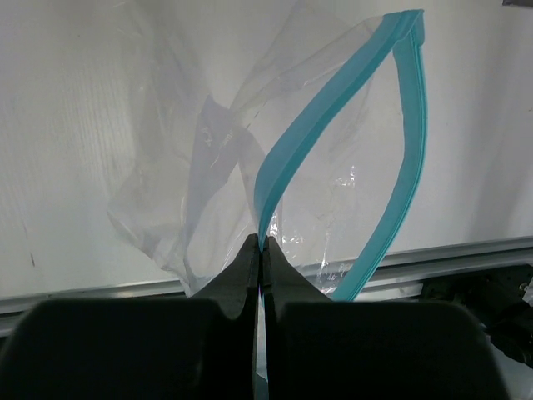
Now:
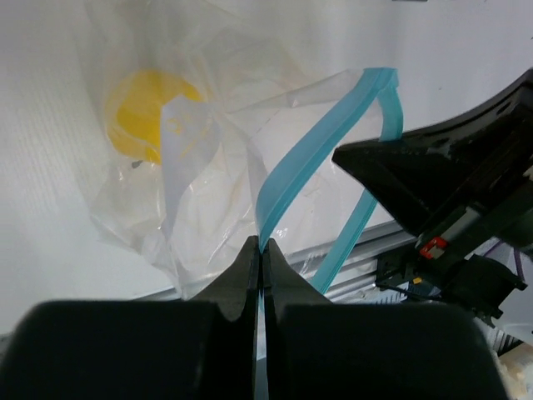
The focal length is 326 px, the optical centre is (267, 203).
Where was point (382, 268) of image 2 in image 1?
[427, 294]
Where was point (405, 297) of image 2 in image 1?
hidden
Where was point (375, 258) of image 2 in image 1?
[420, 282]
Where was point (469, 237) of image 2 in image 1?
moved
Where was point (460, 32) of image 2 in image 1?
out of view
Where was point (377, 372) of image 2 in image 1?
on the gripper
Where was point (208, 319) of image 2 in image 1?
on the gripper
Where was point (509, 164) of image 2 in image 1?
moved
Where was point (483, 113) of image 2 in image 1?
moved
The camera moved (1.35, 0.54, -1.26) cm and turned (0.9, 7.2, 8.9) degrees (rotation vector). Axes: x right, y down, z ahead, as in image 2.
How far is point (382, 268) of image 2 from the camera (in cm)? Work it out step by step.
Match in image 1: (427, 294)
Lens distortion: small
Corrected for the turn = (427, 294) rotated by (-0.9, -7.2, -8.9) degrees = (391, 273)
Disparity in x = 391 − 382 = 9 px, too small to triangulate
Depth by eye ≈ 51.9 cm
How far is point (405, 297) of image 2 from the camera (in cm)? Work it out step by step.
Match in image 1: hidden, so can't triangulate
Depth by eye ≈ 58.1 cm
